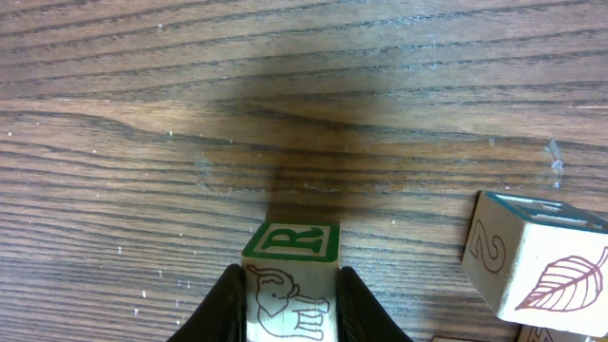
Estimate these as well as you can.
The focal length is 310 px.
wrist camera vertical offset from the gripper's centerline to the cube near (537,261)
Approximately 1.5 centimeters up.
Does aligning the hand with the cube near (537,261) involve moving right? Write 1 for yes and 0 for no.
1
